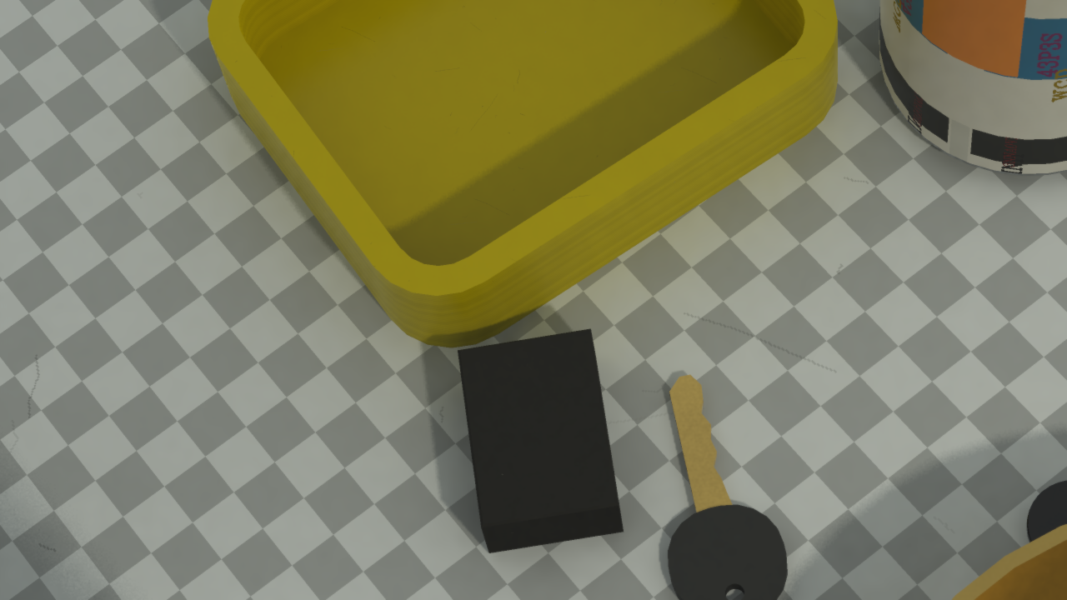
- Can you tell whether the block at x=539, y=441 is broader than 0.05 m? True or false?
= false
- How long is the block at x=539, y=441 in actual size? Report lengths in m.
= 0.044
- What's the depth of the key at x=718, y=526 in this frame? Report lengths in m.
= 0.594
